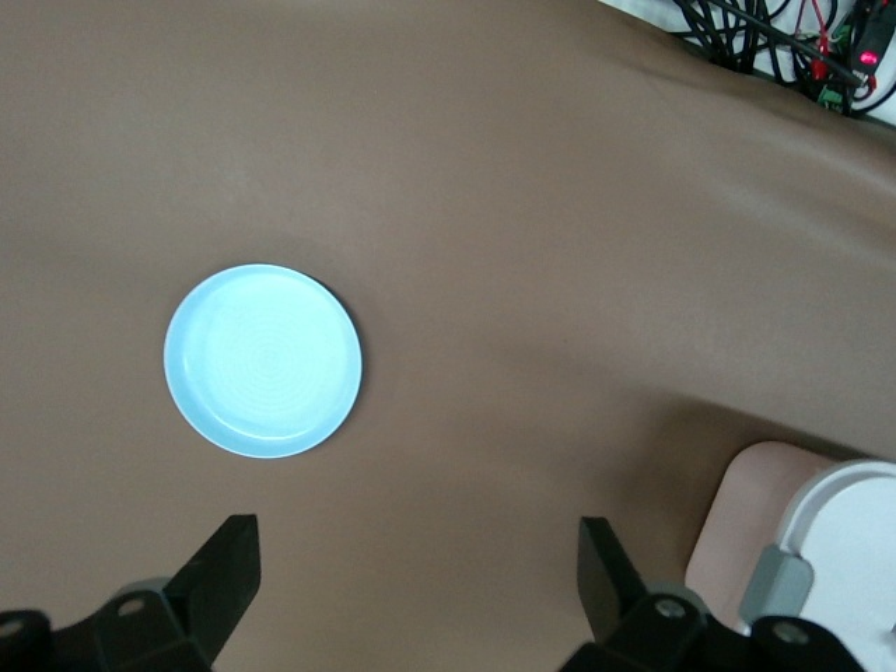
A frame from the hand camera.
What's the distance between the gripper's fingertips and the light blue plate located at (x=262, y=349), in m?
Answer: Around 0.397 m.
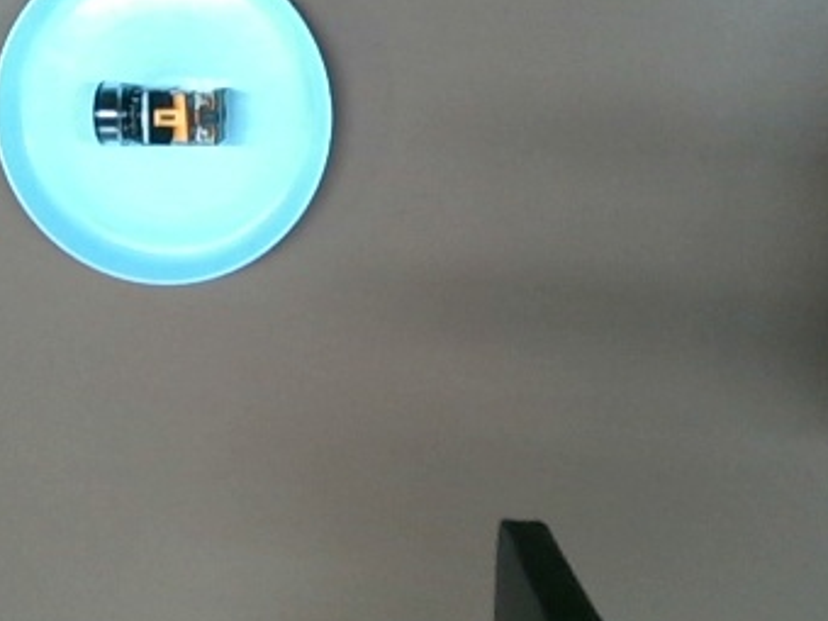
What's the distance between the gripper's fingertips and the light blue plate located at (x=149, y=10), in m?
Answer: Around 0.387 m.
